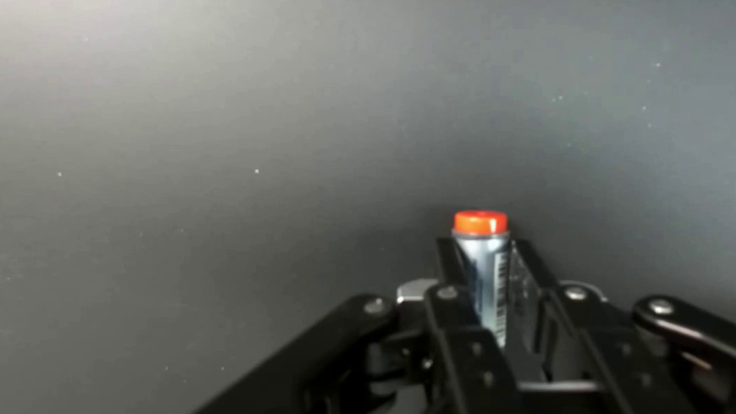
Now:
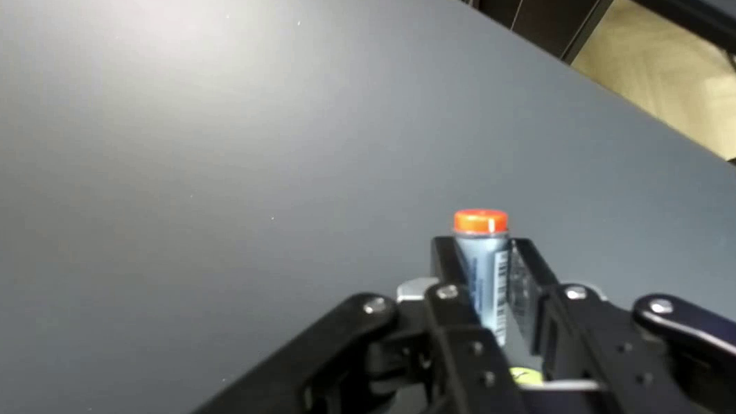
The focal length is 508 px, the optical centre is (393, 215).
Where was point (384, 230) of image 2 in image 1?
[511, 128]
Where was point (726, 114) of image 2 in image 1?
out of view
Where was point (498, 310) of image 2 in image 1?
moved
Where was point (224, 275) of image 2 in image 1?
[196, 321]
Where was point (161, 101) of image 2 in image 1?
out of view
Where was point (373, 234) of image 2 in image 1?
[489, 142]
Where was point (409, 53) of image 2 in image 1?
out of view
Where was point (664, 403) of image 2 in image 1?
on the gripper
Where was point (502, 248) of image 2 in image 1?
moved
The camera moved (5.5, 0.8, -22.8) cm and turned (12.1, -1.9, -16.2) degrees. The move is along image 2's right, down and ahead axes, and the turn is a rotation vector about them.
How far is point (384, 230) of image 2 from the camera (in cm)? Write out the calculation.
In image 1: (511, 128)
Lens distortion: small
With the camera's turn undone = (511, 128) rotated by (-12.1, 1.9, 16.2) degrees = (532, 273)
Parallax in x = 532 − 384 = 148 px
Pixels from centre = 532 − 393 = 139 px
Depth = (focal length × move right − pixels from centre × move ahead) / parallax = (508 × 5.5 − 139 × (-22.8)) / 148 = (2794 − (-3169.2)) / 148 = 5963.2 / 148 = 40.3 cm
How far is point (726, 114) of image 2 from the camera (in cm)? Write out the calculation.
In image 1: out of view, so can't triangulate
Depth ≈ 125.4 cm
